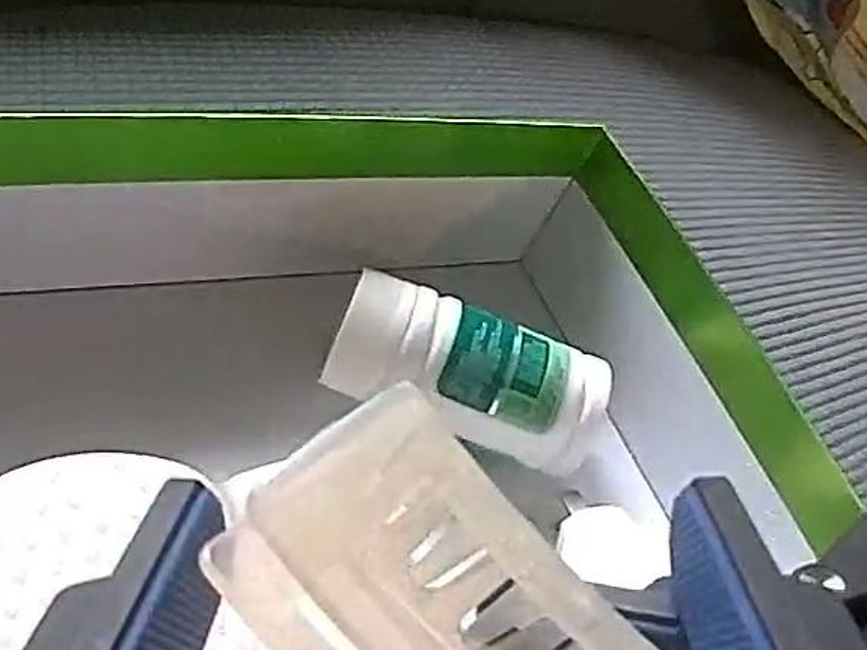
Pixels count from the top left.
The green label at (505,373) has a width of 3 centimeters.
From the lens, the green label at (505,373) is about 26 centimeters away.
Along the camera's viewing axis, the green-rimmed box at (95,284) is 26 centimeters out.
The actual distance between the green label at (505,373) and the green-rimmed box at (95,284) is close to 12 centimeters.
